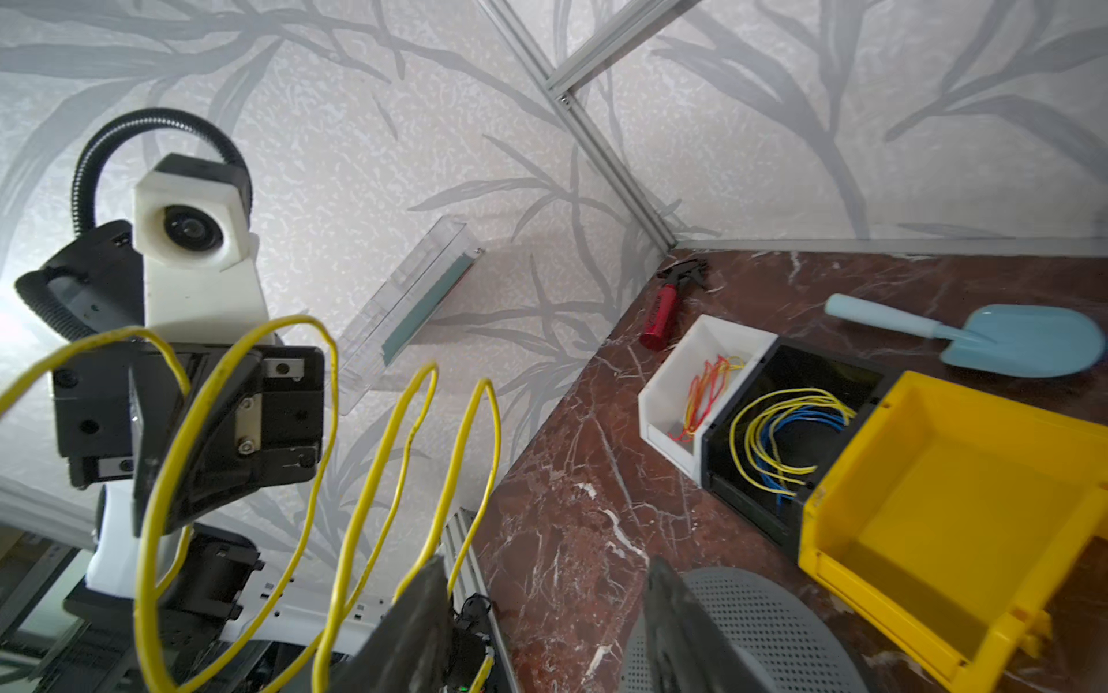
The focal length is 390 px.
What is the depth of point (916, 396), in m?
0.329
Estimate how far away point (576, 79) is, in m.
0.644
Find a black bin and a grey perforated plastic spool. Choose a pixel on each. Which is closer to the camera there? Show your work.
Black bin: at (794, 364), depth ≈ 44.1 cm
Grey perforated plastic spool: at (763, 619), depth ≈ 31.6 cm
Compare the depths: 31.6 < 44.1
Answer: grey perforated plastic spool
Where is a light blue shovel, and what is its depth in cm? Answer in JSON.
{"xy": [1002, 335], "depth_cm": 35.9}
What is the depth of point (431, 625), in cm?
7.8
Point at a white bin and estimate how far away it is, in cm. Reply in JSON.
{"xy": [713, 338], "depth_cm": 54.7}
